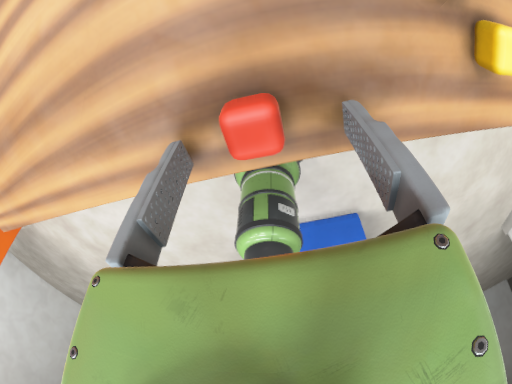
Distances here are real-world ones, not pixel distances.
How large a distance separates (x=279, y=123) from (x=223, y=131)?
0.100ft

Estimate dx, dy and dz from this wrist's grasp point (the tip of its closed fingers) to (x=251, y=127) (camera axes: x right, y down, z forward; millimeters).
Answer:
(-6, 3, -25)

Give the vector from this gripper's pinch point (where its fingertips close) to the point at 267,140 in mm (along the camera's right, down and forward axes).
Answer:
(3, 9, -20)

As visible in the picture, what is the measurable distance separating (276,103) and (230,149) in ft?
0.120

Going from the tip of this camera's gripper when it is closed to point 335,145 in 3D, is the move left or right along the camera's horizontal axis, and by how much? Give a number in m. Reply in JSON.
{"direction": "right", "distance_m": 0.053}

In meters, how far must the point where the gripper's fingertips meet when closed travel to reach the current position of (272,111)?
0.030

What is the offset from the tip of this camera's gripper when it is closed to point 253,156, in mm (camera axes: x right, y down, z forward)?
(-5, 16, -11)

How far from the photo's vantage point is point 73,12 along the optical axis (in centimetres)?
8.2

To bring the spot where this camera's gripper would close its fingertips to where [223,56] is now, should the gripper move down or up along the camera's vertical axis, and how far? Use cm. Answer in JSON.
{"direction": "up", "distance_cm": 4.0}

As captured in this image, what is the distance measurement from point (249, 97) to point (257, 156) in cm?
3.4

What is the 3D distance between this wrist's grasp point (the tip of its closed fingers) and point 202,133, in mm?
41

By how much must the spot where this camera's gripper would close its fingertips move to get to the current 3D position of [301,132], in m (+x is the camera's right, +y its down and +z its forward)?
(0.027, -0.003, 0.007)

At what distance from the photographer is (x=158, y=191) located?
0.361ft

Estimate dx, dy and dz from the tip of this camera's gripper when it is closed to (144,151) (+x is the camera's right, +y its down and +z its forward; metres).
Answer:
(-0.089, 0.006, 0.018)

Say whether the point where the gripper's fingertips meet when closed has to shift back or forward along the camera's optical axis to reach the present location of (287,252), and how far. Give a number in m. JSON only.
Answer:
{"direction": "forward", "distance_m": 0.322}

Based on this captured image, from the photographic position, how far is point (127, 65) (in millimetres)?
114

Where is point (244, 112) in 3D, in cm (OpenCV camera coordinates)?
(-0.6, -4.1, 11.3)

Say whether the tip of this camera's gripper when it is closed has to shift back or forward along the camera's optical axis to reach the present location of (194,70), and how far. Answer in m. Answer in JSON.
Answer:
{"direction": "back", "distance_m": 0.021}

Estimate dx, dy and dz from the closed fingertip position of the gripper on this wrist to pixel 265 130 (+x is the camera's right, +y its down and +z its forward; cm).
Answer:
(0.1, 0.4, -2.4)

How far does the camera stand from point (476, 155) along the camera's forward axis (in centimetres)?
94.7
